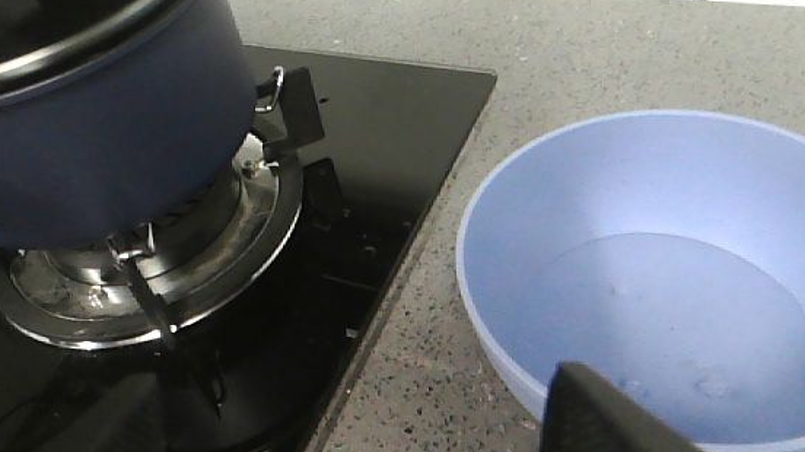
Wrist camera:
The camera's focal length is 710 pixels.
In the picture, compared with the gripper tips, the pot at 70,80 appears higher.
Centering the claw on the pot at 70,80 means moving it 9.8 cm left and 3.1 cm up.
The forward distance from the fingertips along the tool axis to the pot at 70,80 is 15.2 cm.
